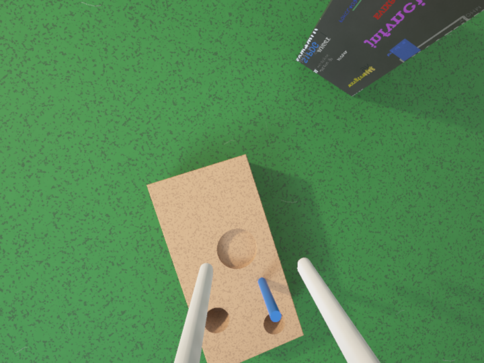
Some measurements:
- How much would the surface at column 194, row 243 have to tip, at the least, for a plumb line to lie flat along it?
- 90°.
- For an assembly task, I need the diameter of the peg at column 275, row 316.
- 7 mm.
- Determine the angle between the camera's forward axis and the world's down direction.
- 6°.
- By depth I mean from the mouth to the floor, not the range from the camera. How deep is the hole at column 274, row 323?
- 15 mm.
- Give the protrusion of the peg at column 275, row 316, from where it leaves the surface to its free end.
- 42 mm.
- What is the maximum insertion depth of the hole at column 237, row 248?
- 5 mm.
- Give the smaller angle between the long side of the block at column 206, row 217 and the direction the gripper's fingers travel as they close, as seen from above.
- 74°.
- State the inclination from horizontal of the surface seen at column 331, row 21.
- 90°.
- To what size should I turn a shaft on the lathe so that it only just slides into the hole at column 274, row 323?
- 20 mm.
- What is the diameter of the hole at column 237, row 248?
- 35 mm.
